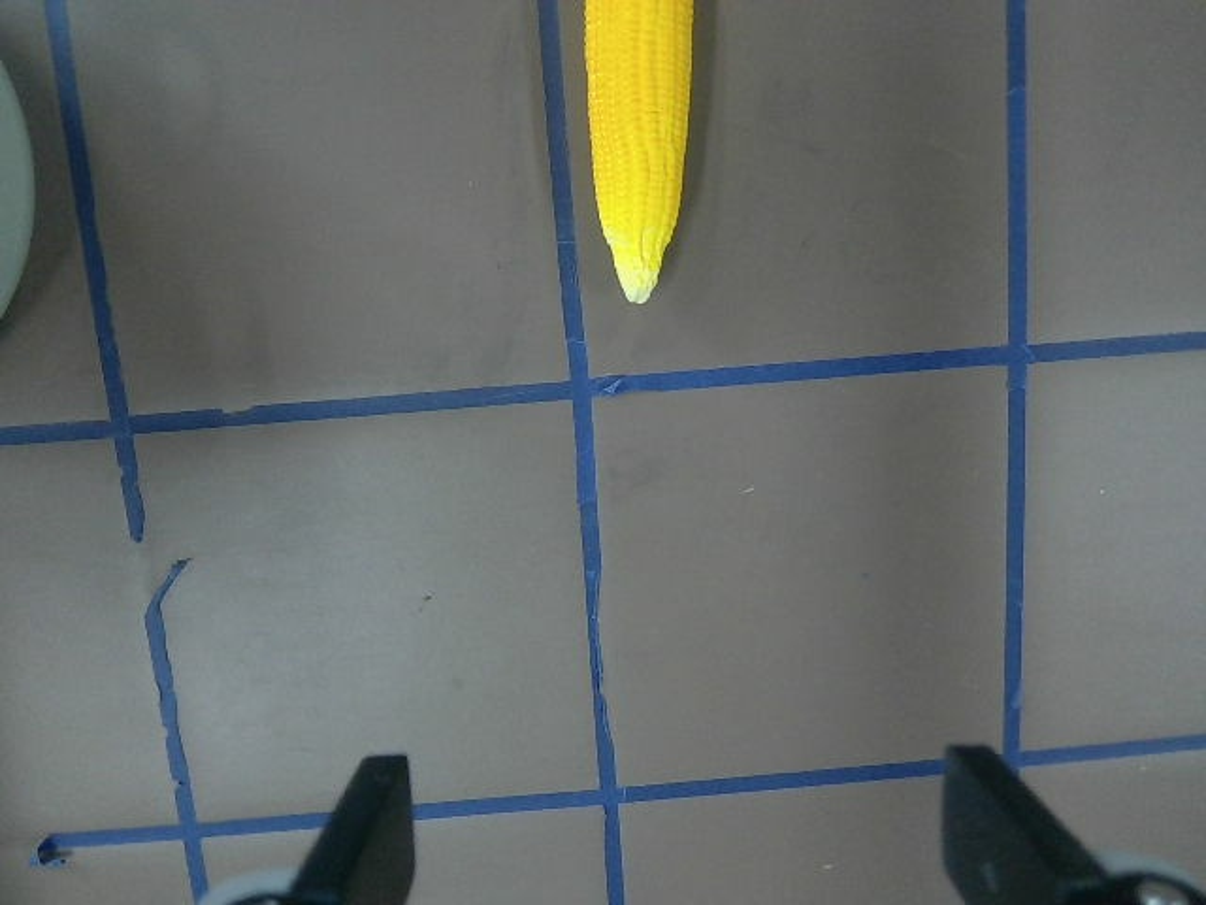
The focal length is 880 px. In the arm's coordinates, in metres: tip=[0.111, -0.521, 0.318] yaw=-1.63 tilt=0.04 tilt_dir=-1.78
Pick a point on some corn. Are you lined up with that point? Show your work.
Corn: at (637, 38)
Spot straight below the gripper: (612, 499)
Gap right in the picture ≈ 0.014 m
Gap up in the picture ≈ 0.217 m
Picture right, in the arm's axes = (cos(yaw), sin(yaw)) = (cos(-1.63), sin(-1.63)) = (-0.059, -0.998)
Picture up, in the arm's axes = (-sin(yaw), cos(yaw)) = (0.998, -0.059)
Move = gap right * picture right + gap up * picture up = 0.014 * (-0.059, -0.998) + 0.217 * (0.998, -0.059) = (0.216, -0.027) m
Goal = tip + move = (0.111, -0.521) + (0.216, -0.027) = (0.327, -0.548) m
Distance to move = sqrt(0.216^2 + (-0.027)^2) = 0.218 m
Lined up (within 0.02 m)? 0.218 >= 0.02, so no
